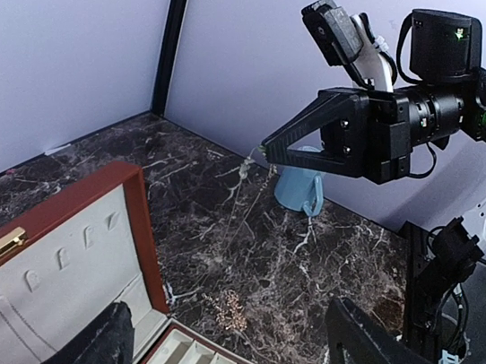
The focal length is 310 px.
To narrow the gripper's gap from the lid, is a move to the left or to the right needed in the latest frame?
Left.
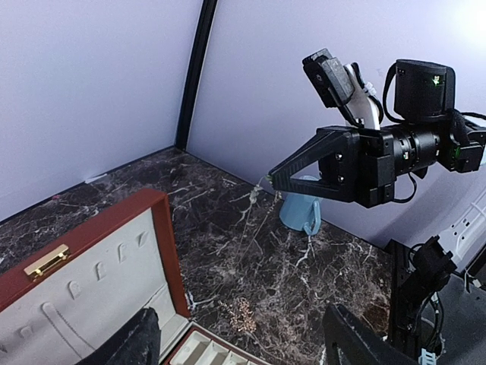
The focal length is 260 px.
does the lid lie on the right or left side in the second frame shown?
Left.
